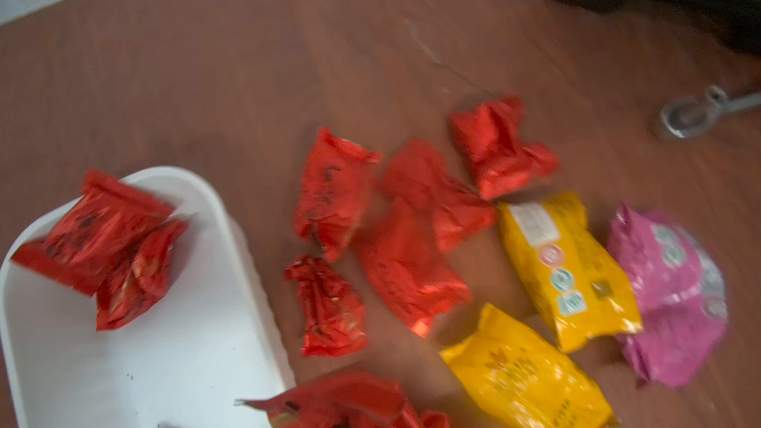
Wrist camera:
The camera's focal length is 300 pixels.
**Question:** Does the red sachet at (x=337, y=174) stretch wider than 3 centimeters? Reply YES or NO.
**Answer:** YES

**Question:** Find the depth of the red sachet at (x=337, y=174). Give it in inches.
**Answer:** ~9.1 inches

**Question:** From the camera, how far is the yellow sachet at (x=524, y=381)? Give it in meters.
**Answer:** ~0.205 meters

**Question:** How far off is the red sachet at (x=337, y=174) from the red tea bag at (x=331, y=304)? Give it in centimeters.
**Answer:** ~9.3 centimeters

